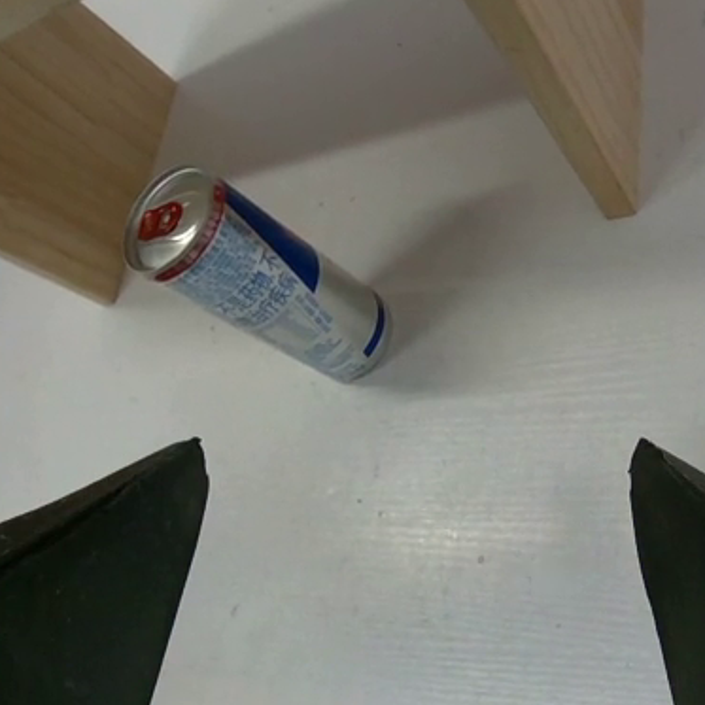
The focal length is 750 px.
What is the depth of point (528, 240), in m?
0.372
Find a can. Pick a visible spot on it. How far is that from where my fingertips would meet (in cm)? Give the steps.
Where the fingertips would meet: pixel (414, 464), depth ~ 14.9 cm
Can: pixel (259, 276), depth ~ 31.9 cm
Ahead = object depth - fingertip depth = 31.9 - 14.9 = 17.0 cm
Right of the fingertips ~ -7.2 cm
Down from the fingertips ~ -5.9 cm
Distance = sqrt(ahead**2 + right**2 + down**2) = sqrt(17.0**2 + (-7.2)**2 + (-5.9)**2) = 19.4 cm
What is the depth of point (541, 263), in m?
0.364
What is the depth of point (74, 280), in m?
0.516
